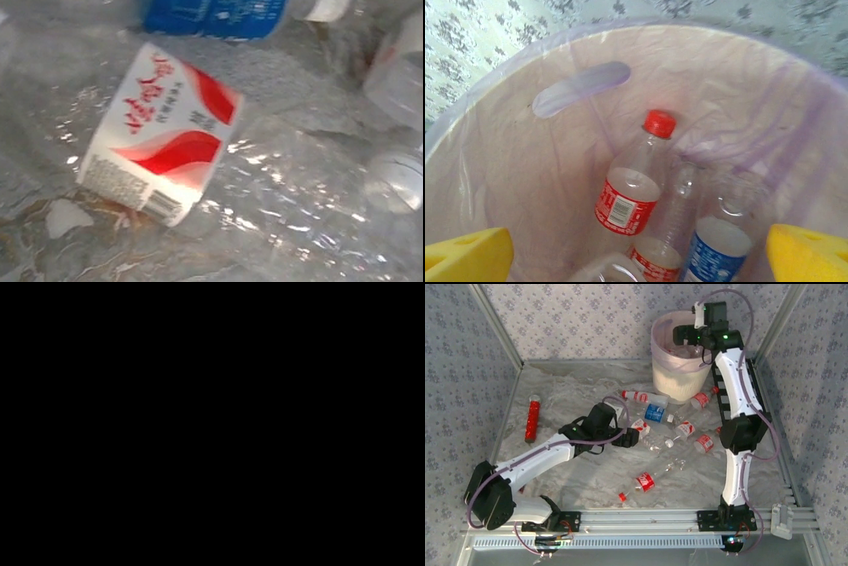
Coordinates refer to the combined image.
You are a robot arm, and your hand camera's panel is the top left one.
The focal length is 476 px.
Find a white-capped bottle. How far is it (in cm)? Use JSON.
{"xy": [161, 134], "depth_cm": 18.5}
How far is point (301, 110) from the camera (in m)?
0.28
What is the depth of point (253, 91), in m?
0.28
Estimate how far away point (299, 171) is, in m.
0.23
